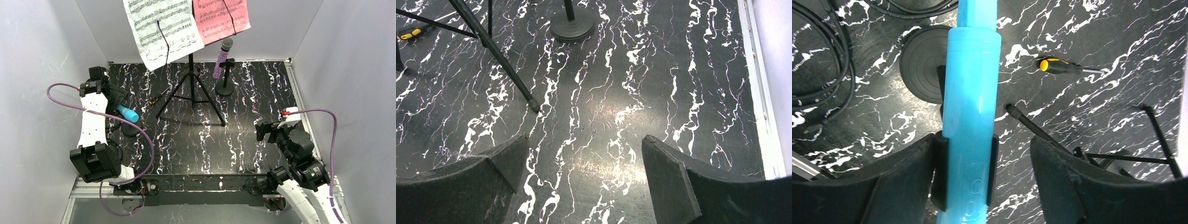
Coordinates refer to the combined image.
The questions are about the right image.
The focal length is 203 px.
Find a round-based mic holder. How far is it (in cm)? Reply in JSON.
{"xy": [920, 70], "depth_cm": 28.8}
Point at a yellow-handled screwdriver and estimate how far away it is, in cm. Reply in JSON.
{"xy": [1060, 67], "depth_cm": 33.0}
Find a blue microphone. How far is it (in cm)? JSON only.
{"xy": [971, 93], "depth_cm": 11.1}
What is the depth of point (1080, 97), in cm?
40.7
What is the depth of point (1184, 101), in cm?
52.1
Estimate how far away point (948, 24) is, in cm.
27.2
